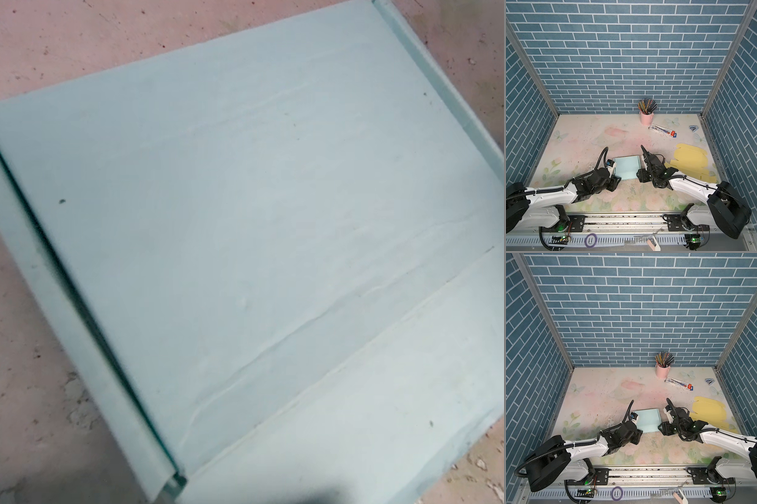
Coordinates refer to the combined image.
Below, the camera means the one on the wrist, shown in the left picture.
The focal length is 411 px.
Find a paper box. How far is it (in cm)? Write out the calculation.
Position in the image: (249, 237)
Endpoints: (175, 52), (423, 494)
Size in the image = sqrt((423 - 175)^2 + (494 - 52)^2) = 507 px
Physical size ≈ 14.5 cm
Distance from the camera = focal length * physical size / size in the image = 411 * 14.5 / 507 = 11.8 cm
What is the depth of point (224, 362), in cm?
10.4
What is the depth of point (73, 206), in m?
0.106
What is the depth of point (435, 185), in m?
0.143
